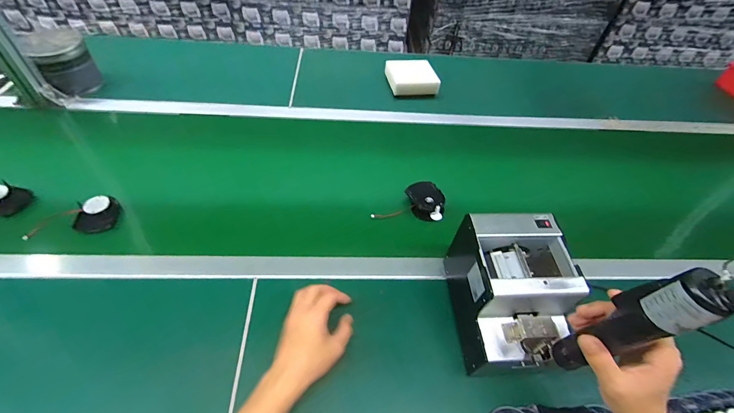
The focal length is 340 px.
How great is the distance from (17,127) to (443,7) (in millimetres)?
2055

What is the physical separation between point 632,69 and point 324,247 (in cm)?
126.1

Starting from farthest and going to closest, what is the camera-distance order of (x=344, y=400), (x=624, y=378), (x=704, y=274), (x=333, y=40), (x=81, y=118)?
(x=333, y=40)
(x=81, y=118)
(x=344, y=400)
(x=624, y=378)
(x=704, y=274)

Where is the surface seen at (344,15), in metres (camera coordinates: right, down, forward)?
(-0.130, -1.120, 2.024)

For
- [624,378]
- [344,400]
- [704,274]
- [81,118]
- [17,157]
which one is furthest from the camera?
[17,157]

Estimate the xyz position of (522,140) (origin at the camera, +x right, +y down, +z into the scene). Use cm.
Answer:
(48.5, -20.5, 107.6)

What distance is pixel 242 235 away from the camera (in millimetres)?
670

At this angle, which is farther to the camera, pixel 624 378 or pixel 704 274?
pixel 624 378

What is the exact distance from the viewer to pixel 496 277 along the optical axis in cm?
44.6

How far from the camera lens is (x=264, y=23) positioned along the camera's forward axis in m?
2.04

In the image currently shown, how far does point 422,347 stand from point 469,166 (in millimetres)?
835

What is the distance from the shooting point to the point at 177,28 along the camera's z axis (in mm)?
2100

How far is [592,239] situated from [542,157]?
323 mm

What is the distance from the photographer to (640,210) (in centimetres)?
99.2

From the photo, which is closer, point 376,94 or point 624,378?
point 624,378

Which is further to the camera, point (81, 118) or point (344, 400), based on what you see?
point (81, 118)

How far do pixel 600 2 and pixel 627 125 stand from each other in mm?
1858

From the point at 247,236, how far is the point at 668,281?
61.8cm

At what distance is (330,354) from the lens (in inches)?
17.31

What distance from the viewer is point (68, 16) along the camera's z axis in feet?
6.49

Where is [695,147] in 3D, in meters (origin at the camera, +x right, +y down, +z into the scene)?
(0.860, -0.155, 0.901)

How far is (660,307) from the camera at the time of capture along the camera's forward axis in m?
0.27

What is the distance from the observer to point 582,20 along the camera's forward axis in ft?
7.39
